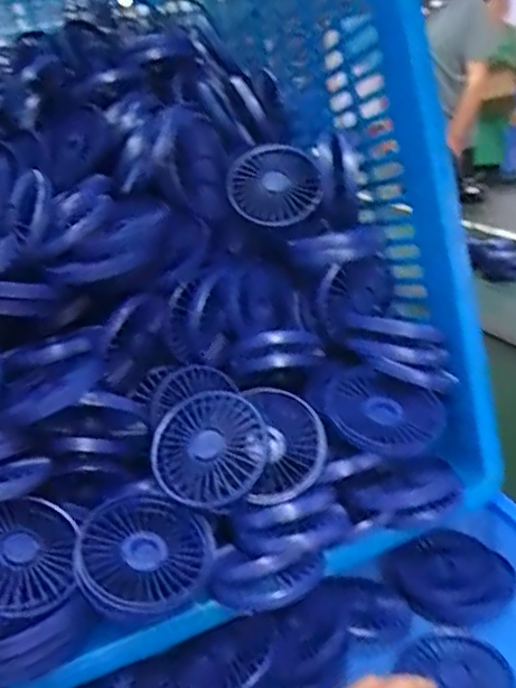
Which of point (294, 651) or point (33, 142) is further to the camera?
point (33, 142)

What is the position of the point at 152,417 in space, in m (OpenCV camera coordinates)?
(-0.083, 0.058, 0.502)

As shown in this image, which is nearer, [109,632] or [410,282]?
[109,632]

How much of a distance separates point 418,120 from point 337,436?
26.0cm

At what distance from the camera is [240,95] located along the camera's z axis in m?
0.653

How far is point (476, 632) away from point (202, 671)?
8.67 inches

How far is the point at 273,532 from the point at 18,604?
0.171m

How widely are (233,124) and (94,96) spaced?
5.97 inches

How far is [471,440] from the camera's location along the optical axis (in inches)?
20.88

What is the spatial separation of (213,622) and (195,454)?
122 mm

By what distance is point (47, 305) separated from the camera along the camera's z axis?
0.477 meters

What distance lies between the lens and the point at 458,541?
575mm

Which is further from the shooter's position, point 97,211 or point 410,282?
point 410,282

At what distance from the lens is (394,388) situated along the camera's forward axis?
20.34 inches

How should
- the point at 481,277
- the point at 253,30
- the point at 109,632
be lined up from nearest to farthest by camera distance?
1. the point at 109,632
2. the point at 253,30
3. the point at 481,277

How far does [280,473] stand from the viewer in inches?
18.89

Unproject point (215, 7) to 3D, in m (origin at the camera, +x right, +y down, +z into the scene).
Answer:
(-0.054, -0.423, 0.788)

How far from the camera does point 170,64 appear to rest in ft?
2.243

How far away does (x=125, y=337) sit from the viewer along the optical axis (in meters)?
0.519

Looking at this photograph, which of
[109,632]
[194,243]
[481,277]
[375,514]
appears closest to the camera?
[109,632]

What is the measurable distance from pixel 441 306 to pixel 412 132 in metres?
0.144

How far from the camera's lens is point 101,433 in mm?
499

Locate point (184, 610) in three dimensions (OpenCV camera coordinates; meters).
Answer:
(-0.053, 0.190, 0.460)
